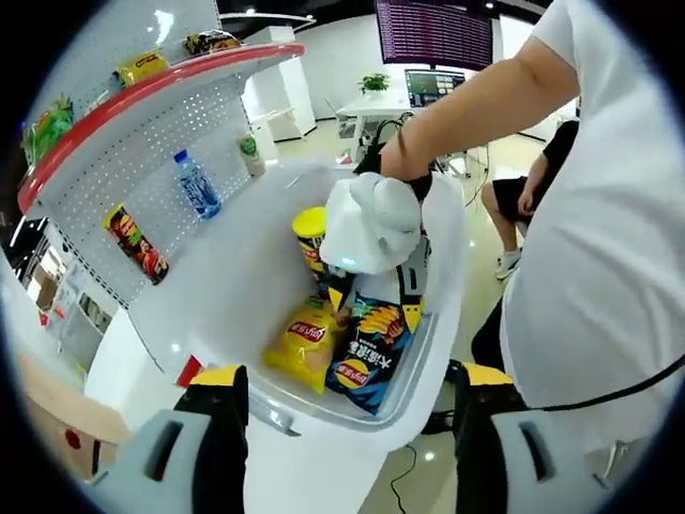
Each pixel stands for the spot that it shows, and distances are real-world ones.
The vector from the point at [399, 244] to the point at [448, 408] has a length of 110.5 cm.
The vector from the point at [322, 283] to the point at [359, 80] has a length of 477.7 cm.
The vector from the point at [241, 119] to the point at [345, 114] has a length of 180.5 cm.
Relative to the camera, the point at [241, 119] sits at a depth of 60.0 cm.
Measured from the camera, the point at [345, 114] is 202.7 cm away.
